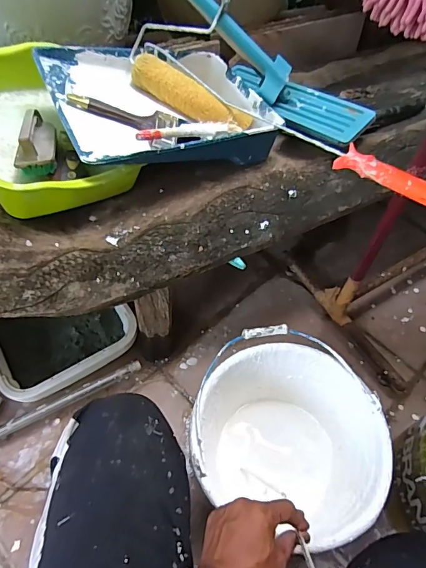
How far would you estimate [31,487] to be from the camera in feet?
2.409

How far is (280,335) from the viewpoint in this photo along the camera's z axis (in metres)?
0.667

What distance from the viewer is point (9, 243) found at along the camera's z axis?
557 mm

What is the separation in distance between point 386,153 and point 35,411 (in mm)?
830

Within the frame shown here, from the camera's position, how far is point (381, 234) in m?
0.682

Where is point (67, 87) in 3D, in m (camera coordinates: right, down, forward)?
(-0.233, -0.315, 0.643)

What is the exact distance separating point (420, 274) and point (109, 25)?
2.982 ft

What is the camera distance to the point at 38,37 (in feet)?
2.445

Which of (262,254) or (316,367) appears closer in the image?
(316,367)

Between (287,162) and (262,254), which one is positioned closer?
(287,162)

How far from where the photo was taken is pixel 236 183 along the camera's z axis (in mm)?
708

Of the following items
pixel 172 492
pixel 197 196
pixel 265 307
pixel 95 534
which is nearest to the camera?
pixel 95 534

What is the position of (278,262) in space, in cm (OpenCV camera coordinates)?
(16.5, -5.4, 101.6)

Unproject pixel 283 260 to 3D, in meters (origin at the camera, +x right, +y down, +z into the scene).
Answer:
(0.174, -0.057, 0.985)

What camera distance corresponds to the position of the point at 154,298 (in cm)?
74.9

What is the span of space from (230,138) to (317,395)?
465mm

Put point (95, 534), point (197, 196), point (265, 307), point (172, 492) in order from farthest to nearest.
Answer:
point (265, 307), point (197, 196), point (172, 492), point (95, 534)

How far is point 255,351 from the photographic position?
66.9 centimetres

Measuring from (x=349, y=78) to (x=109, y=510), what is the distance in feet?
3.082

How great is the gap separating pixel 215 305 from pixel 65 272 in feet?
1.384

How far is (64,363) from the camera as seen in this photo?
83.6 cm

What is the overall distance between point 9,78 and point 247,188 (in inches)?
18.51

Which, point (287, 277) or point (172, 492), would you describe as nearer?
point (172, 492)
